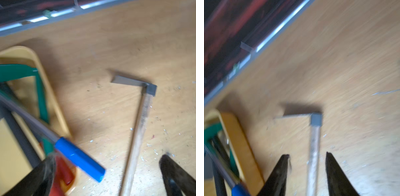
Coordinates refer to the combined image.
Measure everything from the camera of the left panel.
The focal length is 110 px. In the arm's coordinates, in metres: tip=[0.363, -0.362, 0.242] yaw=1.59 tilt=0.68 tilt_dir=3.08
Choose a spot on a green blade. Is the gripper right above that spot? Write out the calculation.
Green blade: at (1, 73)
Going straight down, the gripper lands at: (100, 134)
Error right in the picture: about -0.242 m
Error up in the picture: about 0.141 m
Picture right, in the arm's axes = (cos(yaw), sin(yaw)) = (cos(1.59), sin(1.59)) = (-0.019, 1.000)
Picture up, in the arm's axes = (-sin(yaw), cos(yaw)) = (-1.000, -0.019)
Move = error right * picture right + error up * picture up = -0.242 * (-0.019, 1.000) + 0.141 * (-1.000, -0.019) = (-0.136, -0.245) m
Goal = tip + move = (0.363, -0.362) + (-0.136, -0.245) = (0.227, -0.607) m
Length of the move = sqrt((-0.136)^2 + (-0.245)^2) = 0.280 m
Lined up (within 0.02 m)? 0.280 >= 0.02, so no
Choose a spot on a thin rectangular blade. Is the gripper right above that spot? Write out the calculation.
Thin rectangular blade: at (128, 81)
Going straight down, the gripper lands at: (100, 134)
Error right in the picture: about 0.085 m
Error up in the picture: about 0.139 m
Picture right, in the arm's axes = (cos(yaw), sin(yaw)) = (cos(1.59), sin(1.59)) = (-0.019, 1.000)
Picture up, in the arm's axes = (-sin(yaw), cos(yaw)) = (-1.000, -0.019)
Move = error right * picture right + error up * picture up = 0.085 * (-0.019, 1.000) + 0.139 * (-1.000, -0.019) = (-0.141, 0.082) m
Goal = tip + move = (0.363, -0.362) + (-0.141, 0.082) = (0.222, -0.280) m
Length of the move = sqrt((-0.141)^2 + 0.082^2) = 0.163 m
Lined up (within 0.02 m)? 0.163 >= 0.02, so no
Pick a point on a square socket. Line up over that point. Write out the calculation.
Square socket: at (152, 90)
Going straight down, the gripper lands at: (100, 134)
Error right in the picture: about 0.144 m
Error up in the picture: about 0.110 m
Picture right, in the arm's axes = (cos(yaw), sin(yaw)) = (cos(1.59), sin(1.59)) = (-0.019, 1.000)
Picture up, in the arm's axes = (-sin(yaw), cos(yaw)) = (-1.000, -0.019)
Move = error right * picture right + error up * picture up = 0.144 * (-0.019, 1.000) + 0.110 * (-1.000, -0.019) = (-0.113, 0.142) m
Goal = tip + move = (0.363, -0.362) + (-0.113, 0.142) = (0.250, -0.220) m
Length of the move = sqrt((-0.113)^2 + 0.142^2) = 0.181 m
Lined up to begin with (within 0.02 m)? 0.181 >= 0.02, so no
